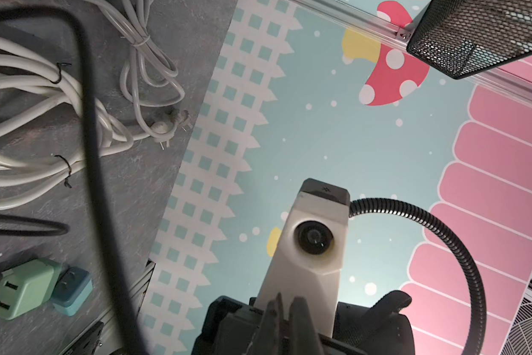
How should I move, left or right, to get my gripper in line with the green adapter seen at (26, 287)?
left

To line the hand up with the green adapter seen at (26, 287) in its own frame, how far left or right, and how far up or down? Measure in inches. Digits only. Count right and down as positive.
[-9.8, 5.7]

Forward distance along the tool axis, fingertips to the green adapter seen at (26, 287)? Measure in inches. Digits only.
5.1

